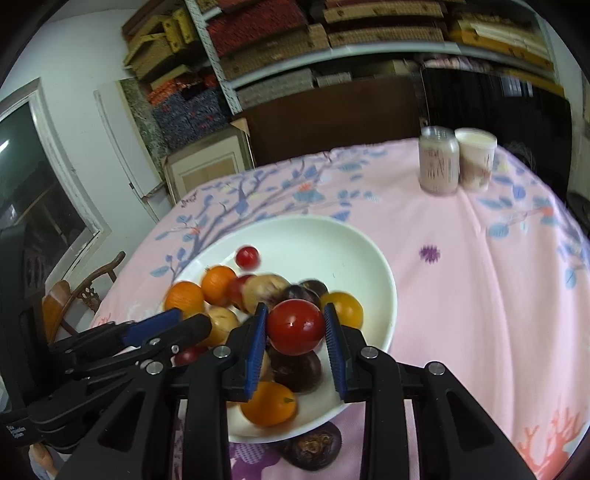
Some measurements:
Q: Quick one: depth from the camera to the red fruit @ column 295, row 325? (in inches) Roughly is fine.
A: around 4 in
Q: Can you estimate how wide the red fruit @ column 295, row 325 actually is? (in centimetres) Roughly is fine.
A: around 3 cm
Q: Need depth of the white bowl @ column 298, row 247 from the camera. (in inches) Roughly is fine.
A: around 11 in
